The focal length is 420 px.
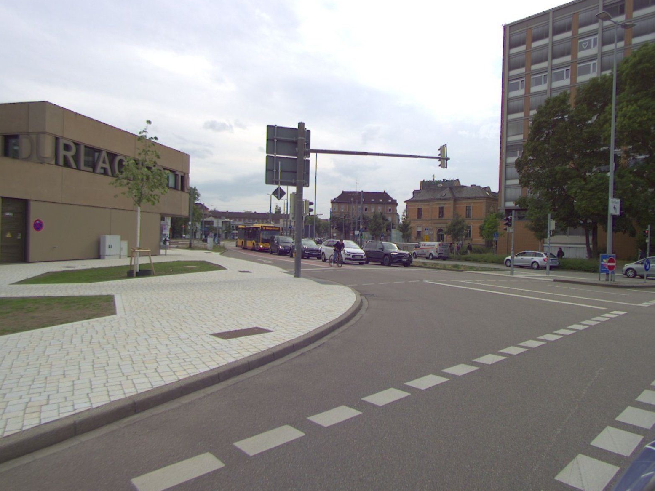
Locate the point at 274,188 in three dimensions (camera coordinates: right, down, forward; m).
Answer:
(-2.17, -2.25, 17.18)

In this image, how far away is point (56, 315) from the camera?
26.5 feet

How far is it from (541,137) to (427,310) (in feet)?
129

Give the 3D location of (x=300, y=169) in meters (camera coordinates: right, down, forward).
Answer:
(-1.10, -2.98, 17.09)

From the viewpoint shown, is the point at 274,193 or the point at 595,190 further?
the point at 595,190

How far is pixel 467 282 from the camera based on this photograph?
607 inches

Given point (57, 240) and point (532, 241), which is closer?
point (57, 240)

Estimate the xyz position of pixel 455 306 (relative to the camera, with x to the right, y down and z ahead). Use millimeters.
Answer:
(3010, 1379, 9832)

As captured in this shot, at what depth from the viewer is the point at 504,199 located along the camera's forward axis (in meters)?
71.4

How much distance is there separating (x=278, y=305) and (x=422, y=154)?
1345cm

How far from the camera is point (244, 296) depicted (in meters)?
10.7

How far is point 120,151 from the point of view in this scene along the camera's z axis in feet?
82.0

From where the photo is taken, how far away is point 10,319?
765cm

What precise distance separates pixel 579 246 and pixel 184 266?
5020 cm

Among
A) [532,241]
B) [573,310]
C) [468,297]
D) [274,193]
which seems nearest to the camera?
[573,310]

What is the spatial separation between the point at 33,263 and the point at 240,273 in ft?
32.3

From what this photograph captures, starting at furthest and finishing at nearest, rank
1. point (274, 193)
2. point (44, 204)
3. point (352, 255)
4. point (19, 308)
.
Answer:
point (352, 255)
point (44, 204)
point (274, 193)
point (19, 308)

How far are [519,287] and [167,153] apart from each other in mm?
24753

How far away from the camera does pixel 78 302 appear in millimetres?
9516

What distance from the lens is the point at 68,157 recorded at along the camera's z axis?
69.9 ft

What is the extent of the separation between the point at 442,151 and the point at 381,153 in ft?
13.1

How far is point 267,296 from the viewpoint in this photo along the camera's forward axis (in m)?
10.6

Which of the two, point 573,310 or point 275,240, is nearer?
point 573,310
